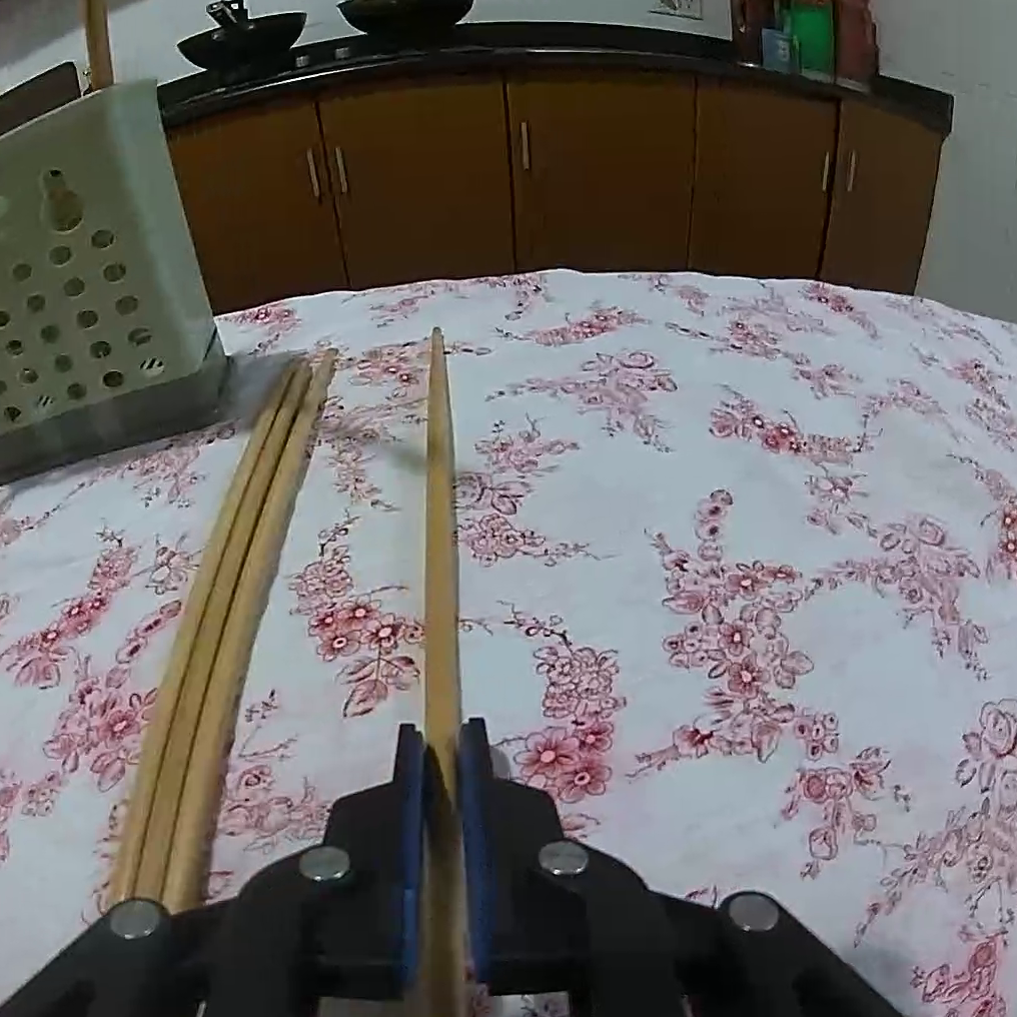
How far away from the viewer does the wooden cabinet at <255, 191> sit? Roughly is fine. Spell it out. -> One hundred seven centimetres
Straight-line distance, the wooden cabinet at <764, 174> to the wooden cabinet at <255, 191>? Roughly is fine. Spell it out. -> One hundred fifteen centimetres
